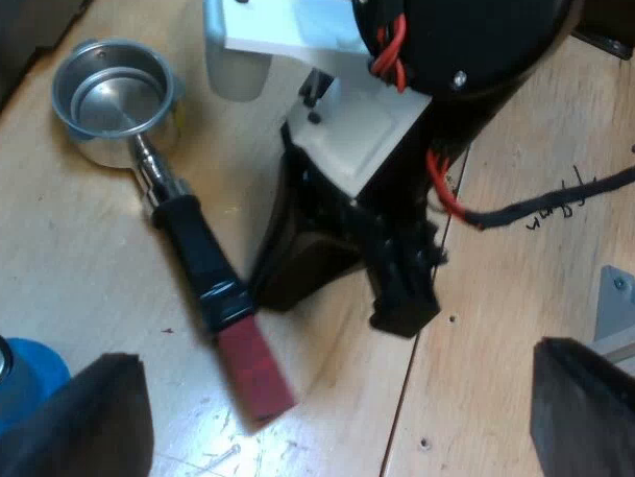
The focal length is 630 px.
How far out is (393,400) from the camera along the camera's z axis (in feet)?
1.069

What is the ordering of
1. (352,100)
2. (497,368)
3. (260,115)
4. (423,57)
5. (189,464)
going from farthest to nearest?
1. (260,115)
2. (497,368)
3. (189,464)
4. (352,100)
5. (423,57)

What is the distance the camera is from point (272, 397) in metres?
0.292

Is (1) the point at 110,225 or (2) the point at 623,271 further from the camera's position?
(2) the point at 623,271

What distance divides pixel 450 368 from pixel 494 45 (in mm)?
206

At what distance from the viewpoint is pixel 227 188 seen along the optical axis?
14.00 inches

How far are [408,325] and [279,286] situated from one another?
0.083m

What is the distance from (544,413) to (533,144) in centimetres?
33.7

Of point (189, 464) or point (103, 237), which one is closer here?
point (189, 464)

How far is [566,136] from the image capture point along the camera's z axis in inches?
16.97

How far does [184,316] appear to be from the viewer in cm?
32.0

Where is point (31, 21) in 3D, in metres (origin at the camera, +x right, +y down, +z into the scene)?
(-0.144, -0.109, 0.326)

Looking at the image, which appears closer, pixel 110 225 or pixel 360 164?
pixel 360 164

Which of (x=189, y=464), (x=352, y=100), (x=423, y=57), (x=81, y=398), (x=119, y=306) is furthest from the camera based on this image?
(x=119, y=306)

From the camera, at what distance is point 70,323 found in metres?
0.306

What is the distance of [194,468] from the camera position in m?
0.291

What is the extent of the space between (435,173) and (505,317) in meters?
0.157

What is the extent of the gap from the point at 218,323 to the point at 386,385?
0.096 meters

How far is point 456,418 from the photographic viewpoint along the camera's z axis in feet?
1.080

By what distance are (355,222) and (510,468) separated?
0.171m

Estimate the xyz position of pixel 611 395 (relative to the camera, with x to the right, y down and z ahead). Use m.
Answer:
(0.043, 0.023, 0.092)

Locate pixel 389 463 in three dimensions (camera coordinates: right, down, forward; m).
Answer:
(0.036, 0.112, 0.312)

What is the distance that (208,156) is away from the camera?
0.362 meters
